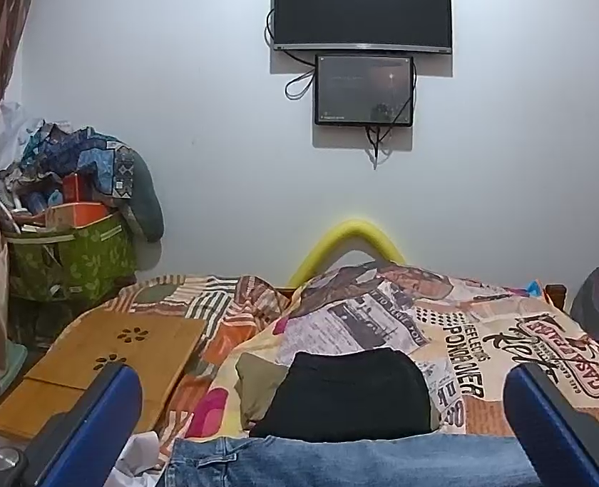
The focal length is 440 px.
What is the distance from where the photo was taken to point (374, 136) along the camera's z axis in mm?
1790

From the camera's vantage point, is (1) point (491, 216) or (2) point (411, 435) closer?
(2) point (411, 435)

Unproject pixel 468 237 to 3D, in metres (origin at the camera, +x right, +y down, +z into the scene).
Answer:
(0.753, -0.027, 1.858)

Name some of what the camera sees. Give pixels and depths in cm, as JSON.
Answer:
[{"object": "television", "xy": [362, 2], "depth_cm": 158.5}, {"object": "folded black garment", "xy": [349, 395], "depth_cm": 64.7}, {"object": "bed", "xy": [549, 353], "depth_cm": 72.2}]

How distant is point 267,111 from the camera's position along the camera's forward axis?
181.1cm

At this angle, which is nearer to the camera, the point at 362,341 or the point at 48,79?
the point at 362,341

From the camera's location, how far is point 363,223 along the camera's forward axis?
74.22 inches

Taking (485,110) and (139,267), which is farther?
(139,267)

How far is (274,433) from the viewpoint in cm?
59.1

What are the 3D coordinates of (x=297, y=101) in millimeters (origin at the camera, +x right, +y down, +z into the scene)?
(-11, -602, 1789)

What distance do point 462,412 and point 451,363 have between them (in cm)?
18.7

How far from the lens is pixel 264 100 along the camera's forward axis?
1.801 meters

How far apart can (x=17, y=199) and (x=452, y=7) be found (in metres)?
2.068

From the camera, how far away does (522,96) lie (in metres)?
1.661

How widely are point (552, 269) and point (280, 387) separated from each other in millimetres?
1711

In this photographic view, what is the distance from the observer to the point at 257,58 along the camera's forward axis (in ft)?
5.759

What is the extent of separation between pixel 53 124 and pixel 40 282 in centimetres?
74.1

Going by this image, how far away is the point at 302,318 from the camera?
1016 millimetres
